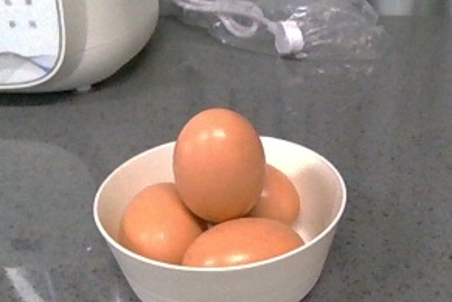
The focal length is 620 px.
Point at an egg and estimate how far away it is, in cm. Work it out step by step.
Location: (216, 162)
Opposite edges: (219, 108), (219, 221)
Size in pixels = 221 - 108 = 113 px
True size ~ 5.1 cm
Distance = focal length * true size / size in pixels = 620 * 5.1 / 113 = 28.0 cm
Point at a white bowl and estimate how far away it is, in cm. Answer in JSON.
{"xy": [244, 294], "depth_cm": 25.7}
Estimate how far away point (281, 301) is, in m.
0.274
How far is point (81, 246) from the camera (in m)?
0.337
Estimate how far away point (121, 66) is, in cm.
57.9
